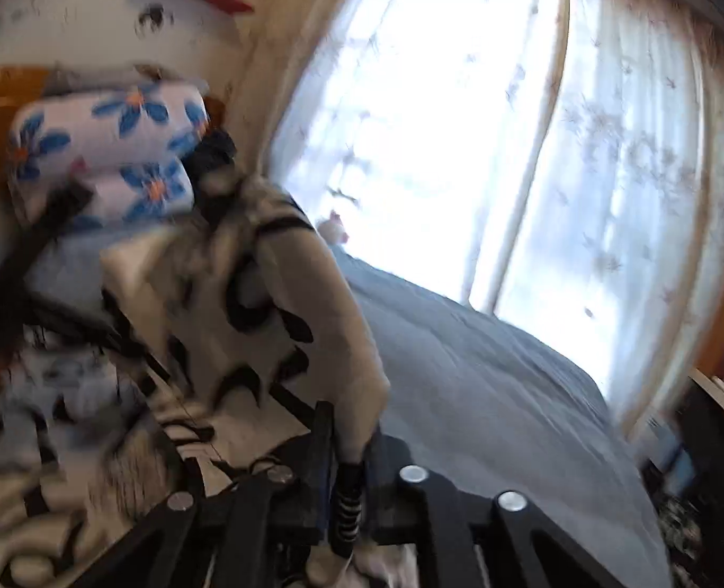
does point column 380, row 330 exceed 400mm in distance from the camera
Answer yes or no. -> yes
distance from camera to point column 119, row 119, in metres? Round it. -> approx. 0.55m
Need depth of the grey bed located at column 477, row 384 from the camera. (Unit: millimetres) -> approx. 574mm
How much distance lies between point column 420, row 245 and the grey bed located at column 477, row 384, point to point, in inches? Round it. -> approx. 30in
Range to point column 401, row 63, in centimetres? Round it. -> approx. 112cm
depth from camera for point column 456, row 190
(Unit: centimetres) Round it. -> approx. 118cm
